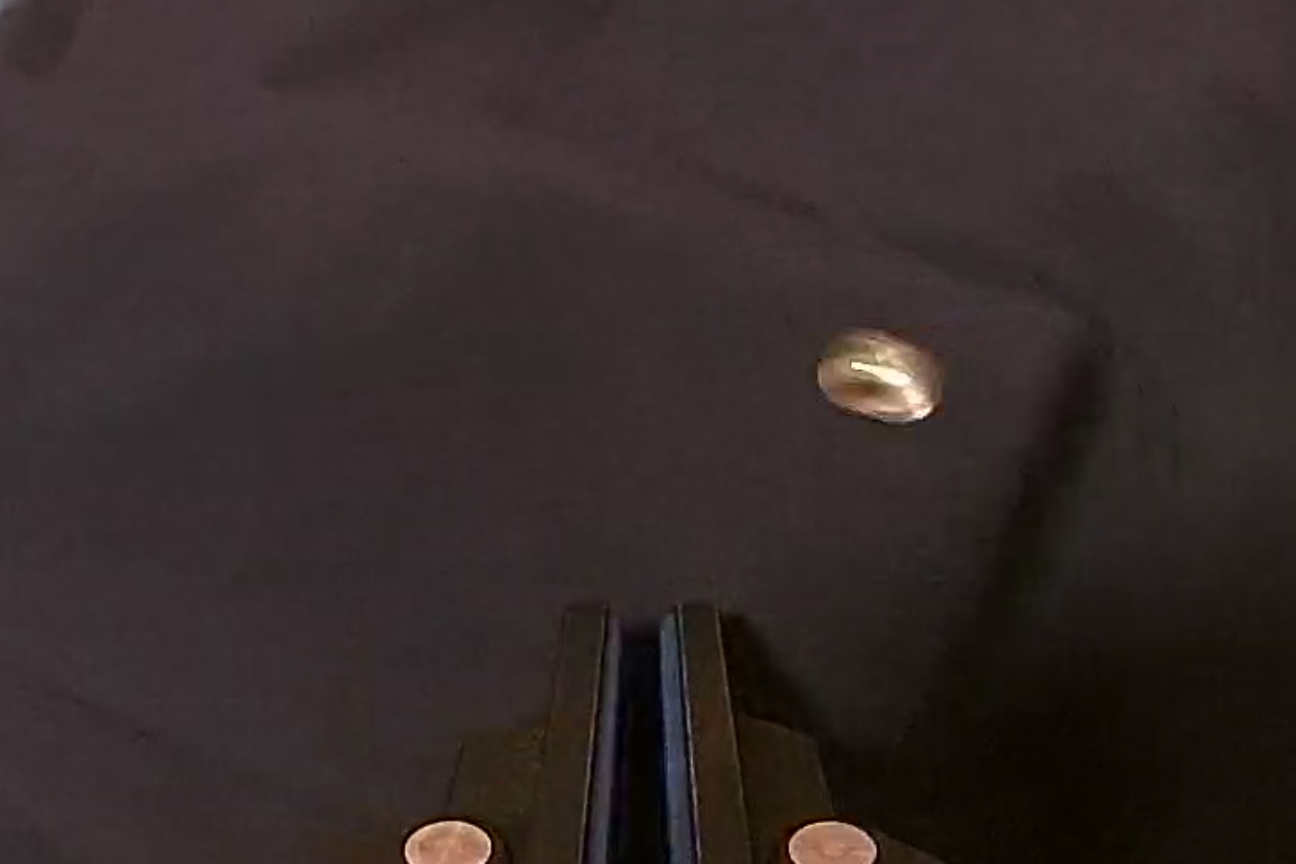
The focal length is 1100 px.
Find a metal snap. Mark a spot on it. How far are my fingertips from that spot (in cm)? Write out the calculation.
Where the fingertips would meet: at (666, 659), depth ≈ 12.9 cm
Metal snap: at (875, 375), depth ≈ 14.3 cm
Forward = object depth − fingertip depth = 14.3 − 12.9 = 1.4 cm
Right of the fingertips ≈ 2.8 cm
Down from the fingertips ≈ -3.4 cm
Distance = √(forward² + right² + down²) = √(1.4² + 2.8² + (-3.4)²) = 4.6 cm
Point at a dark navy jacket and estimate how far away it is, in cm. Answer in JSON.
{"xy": [659, 240], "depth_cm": 16.5}
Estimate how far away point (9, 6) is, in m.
0.31
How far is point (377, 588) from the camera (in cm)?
14.4
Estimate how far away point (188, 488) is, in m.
0.16
